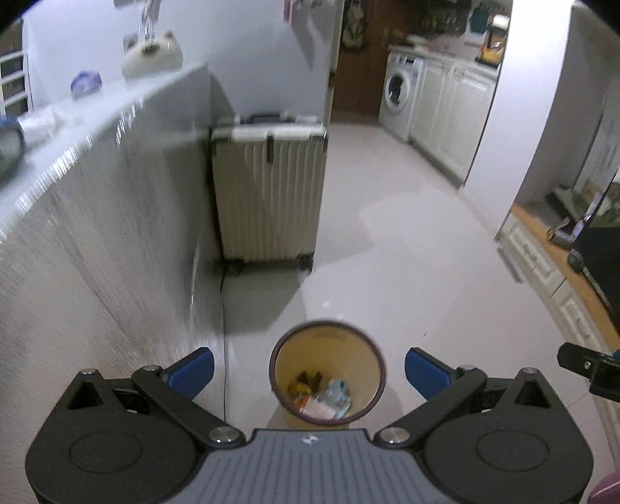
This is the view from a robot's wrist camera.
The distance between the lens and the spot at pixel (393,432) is 2.4 inches.
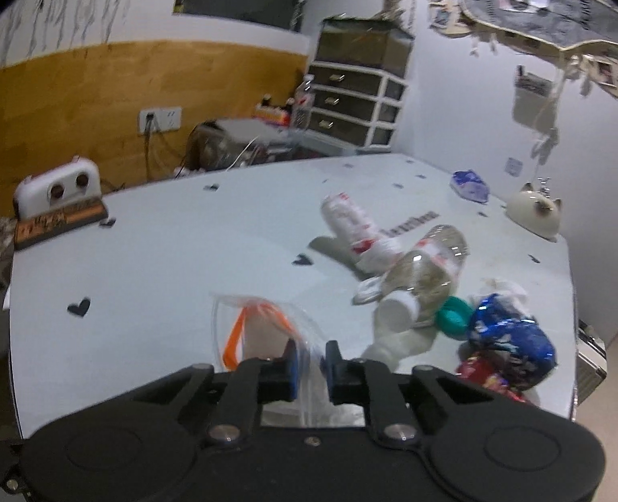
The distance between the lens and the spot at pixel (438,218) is 22.7 inches.
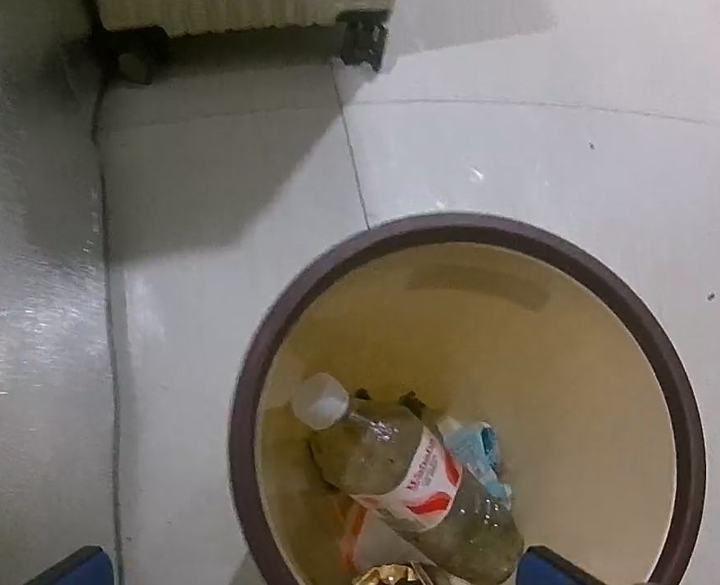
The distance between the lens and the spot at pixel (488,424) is 19.5 inches.
